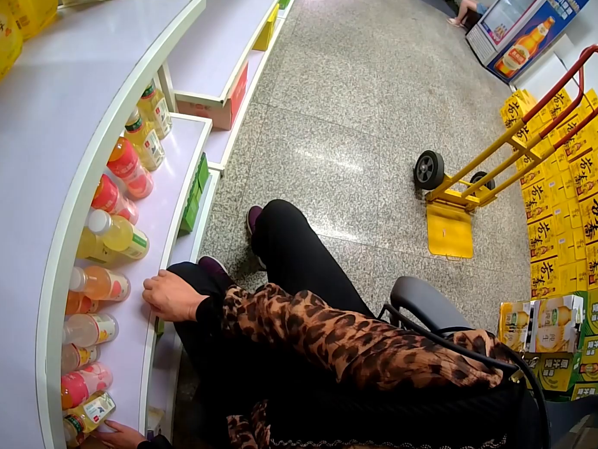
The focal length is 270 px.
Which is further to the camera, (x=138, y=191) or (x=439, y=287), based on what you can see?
(x=439, y=287)

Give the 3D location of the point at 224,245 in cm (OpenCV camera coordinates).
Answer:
(-28.1, 8.0, 97.0)

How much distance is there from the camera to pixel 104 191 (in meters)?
0.361

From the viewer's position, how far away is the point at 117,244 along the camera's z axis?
38.3cm

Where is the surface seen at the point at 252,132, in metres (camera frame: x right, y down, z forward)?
(-0.206, -0.409, 1.123)

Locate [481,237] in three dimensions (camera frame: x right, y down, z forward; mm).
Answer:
(1094, 88, 1323)

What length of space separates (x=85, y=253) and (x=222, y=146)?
0.735 meters

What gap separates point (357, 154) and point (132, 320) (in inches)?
44.57

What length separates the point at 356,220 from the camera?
1.124 metres

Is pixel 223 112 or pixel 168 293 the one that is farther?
pixel 223 112

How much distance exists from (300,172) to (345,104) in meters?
0.515

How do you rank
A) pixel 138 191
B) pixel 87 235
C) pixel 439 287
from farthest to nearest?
pixel 439 287 → pixel 138 191 → pixel 87 235

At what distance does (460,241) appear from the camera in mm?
1254

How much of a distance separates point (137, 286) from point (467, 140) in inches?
77.72

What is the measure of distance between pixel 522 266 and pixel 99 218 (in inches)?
86.02

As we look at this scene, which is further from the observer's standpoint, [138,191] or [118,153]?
[138,191]

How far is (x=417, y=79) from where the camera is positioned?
1.558 meters

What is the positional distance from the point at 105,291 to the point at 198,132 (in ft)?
1.425

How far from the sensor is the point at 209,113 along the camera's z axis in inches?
36.27

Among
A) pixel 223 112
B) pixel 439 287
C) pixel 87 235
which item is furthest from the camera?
pixel 439 287

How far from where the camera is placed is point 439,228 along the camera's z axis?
1.229 m

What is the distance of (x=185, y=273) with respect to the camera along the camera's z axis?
0.522 m

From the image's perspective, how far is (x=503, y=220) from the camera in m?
1.422
